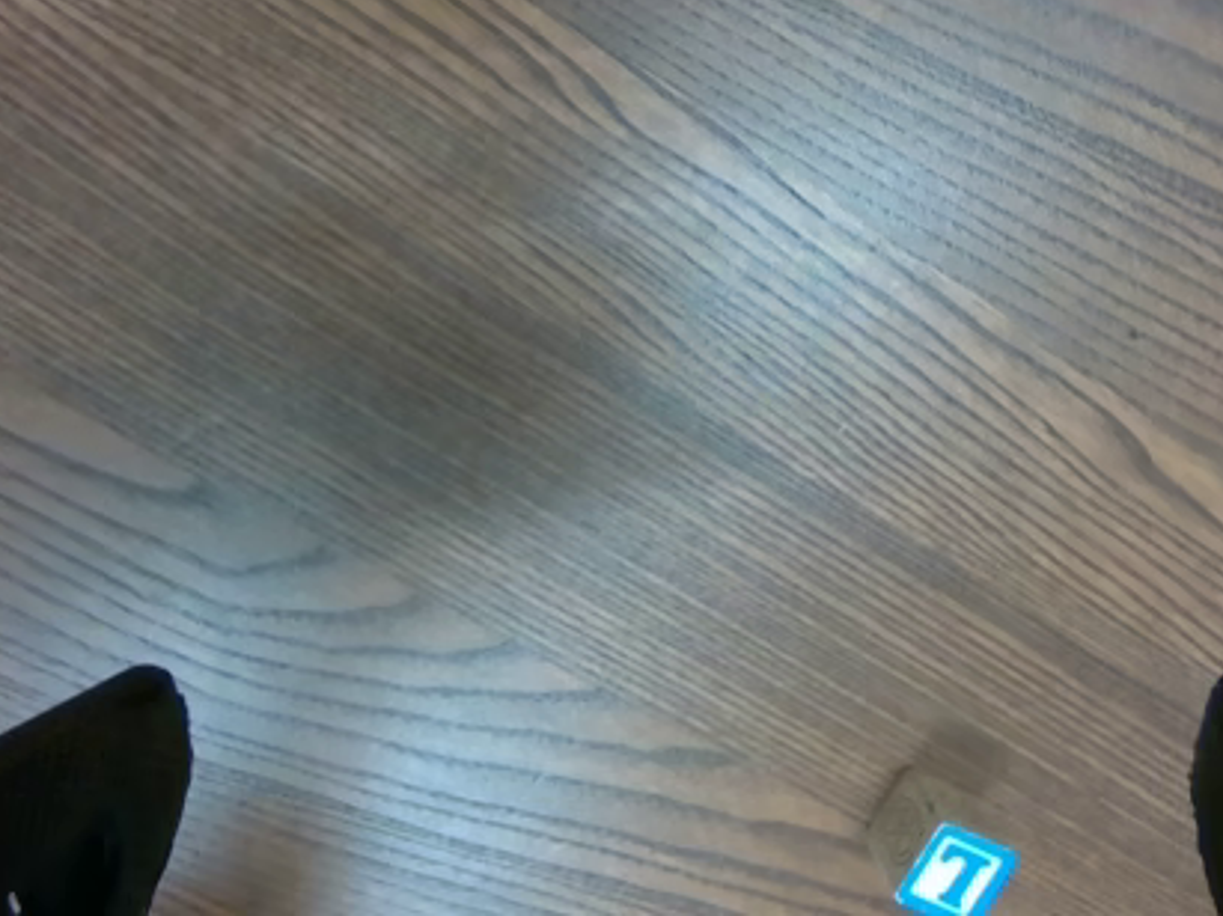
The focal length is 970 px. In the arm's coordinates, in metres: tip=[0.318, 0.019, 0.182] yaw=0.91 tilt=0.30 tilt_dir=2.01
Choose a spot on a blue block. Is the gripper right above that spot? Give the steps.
Blue block: pixel (962, 869)
Going straight down, the gripper lands at: (585, 378)
Error right in the image ≈ 0.114 m
Error up in the image ≈ -0.151 m
Image right, in the arm's axes = (cos(yaw), sin(yaw)) = (cos(0.91), sin(0.91)) = (0.614, 0.790)
Image up, in the arm's axes = (-sin(yaw), cos(yaw)) = (-0.790, 0.614)
Move = error right * image right + error up * image up = 0.114 * (0.614, 0.790) + (-0.151) * (-0.790, 0.614) = (0.189, -0.003) m
Goal = tip + move = (0.318, 0.019) + (0.189, -0.003) = (0.507, 0.016) m
Distance to move = sqrt(0.189^2 + (-0.003)^2) = 0.189 m
Lined up (within 0.02 m)? 0.189 >= 0.02, so no
